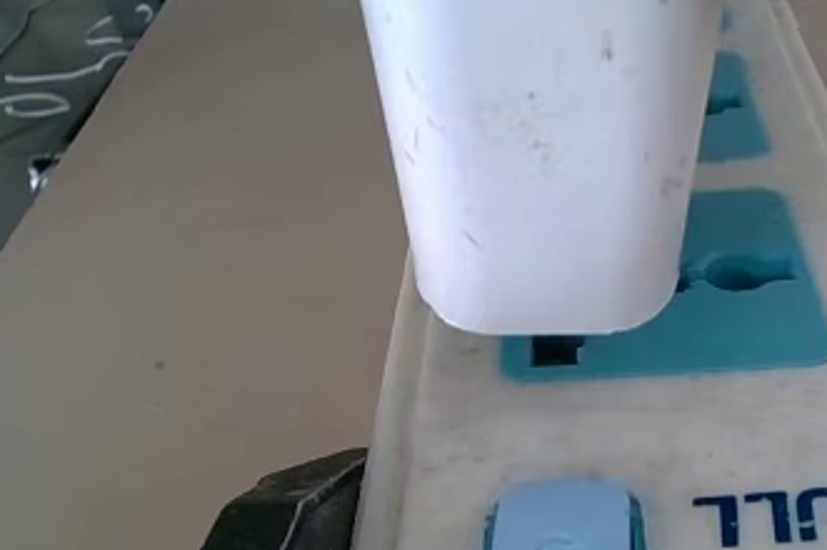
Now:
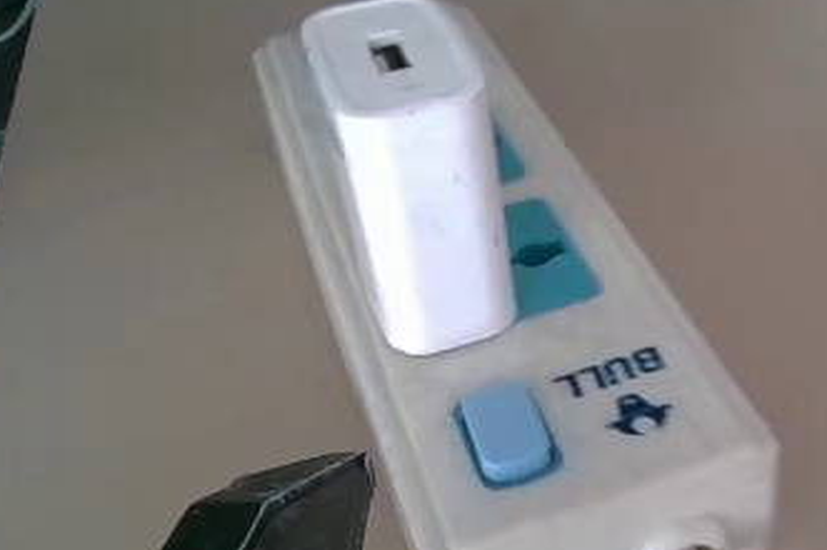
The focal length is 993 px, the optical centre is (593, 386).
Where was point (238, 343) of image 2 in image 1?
[320, 349]
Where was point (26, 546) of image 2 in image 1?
out of view
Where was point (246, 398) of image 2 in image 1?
[311, 428]
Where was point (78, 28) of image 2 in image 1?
out of view
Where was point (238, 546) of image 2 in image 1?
on the gripper
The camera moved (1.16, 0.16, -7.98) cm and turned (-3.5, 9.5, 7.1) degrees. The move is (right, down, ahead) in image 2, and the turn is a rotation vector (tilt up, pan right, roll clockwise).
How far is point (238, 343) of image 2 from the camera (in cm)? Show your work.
In image 1: (320, 349)
Lens distortion: small
Without the rotation = (320, 349) rotated by (3.5, -9.5, -7.1) degrees = (125, 331)
Disparity in x = 125 - 238 = -113 px
Pixels from centre = 125 - 593 = -468 px
Depth = (focal length * move right - pixels from centre * move ahead) / disparity = (993 * 1.16 - (-468) * (-7.98)) / (-113) = (1151.88 - 3734.64) / (-113) = -2582.76 / (-113) = 22.9 cm
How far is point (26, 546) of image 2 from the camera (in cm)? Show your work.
In image 1: out of view, so can't triangulate
Depth by eye ~ 19.4 cm
